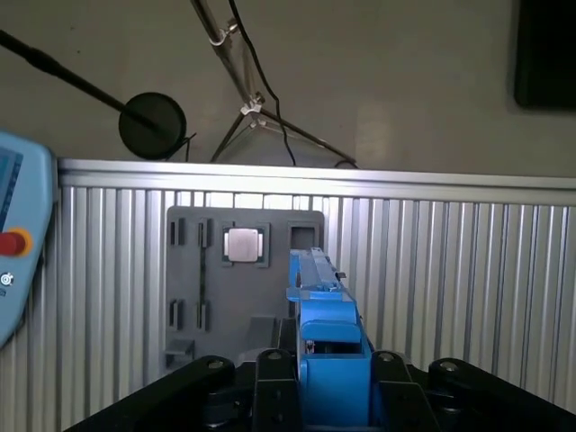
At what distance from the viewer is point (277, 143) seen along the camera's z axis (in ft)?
4.05

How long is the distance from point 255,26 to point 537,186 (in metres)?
1.12

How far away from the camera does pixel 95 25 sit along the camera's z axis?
4.099 ft

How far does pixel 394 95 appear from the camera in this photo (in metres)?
1.26

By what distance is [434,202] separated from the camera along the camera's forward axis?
1.563 ft

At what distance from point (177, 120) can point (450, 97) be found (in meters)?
0.96

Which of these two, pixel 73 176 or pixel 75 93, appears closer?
pixel 73 176

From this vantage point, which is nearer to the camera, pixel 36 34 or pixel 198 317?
pixel 198 317

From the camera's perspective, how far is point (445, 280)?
0.47m

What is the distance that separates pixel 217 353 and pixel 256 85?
1.04 metres

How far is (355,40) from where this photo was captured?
1.27m

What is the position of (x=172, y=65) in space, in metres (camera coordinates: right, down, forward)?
(-0.407, -0.552, 1.253)

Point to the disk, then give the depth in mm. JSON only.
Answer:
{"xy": [153, 126], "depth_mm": 1209}

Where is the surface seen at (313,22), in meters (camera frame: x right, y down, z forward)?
(0.093, -0.709, 1.265)

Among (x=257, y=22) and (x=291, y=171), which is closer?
(x=291, y=171)

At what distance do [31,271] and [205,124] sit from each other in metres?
0.91

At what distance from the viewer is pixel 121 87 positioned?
125.3cm

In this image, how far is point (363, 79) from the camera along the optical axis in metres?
1.26
